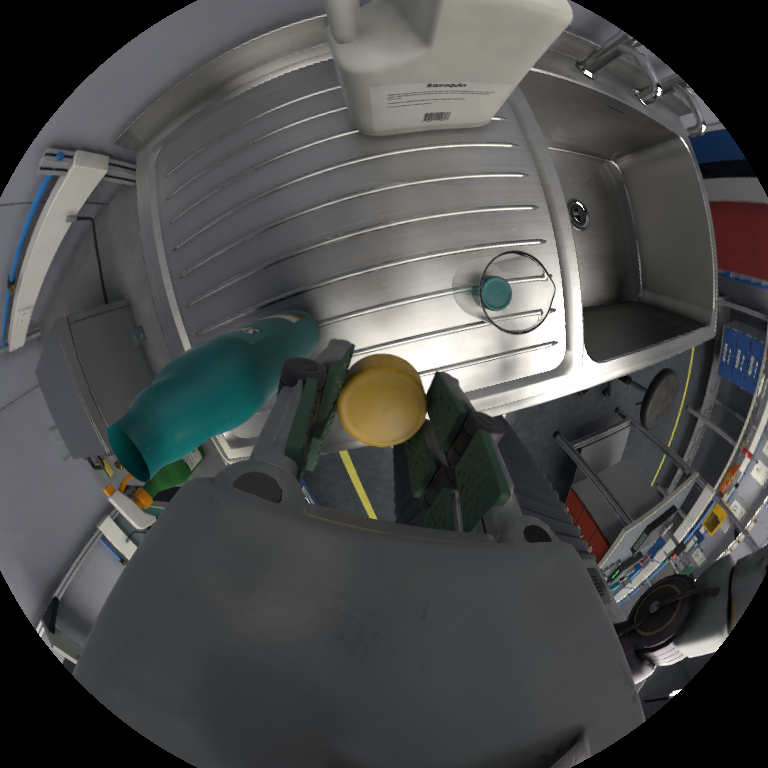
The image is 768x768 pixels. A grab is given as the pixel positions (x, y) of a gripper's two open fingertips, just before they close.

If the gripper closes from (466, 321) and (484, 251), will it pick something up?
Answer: Yes

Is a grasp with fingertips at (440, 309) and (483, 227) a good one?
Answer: No

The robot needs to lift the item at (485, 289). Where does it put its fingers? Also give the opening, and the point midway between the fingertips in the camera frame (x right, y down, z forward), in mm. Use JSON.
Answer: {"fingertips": [[478, 326], [483, 249]], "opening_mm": 90, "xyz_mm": [110, -108, 262]}

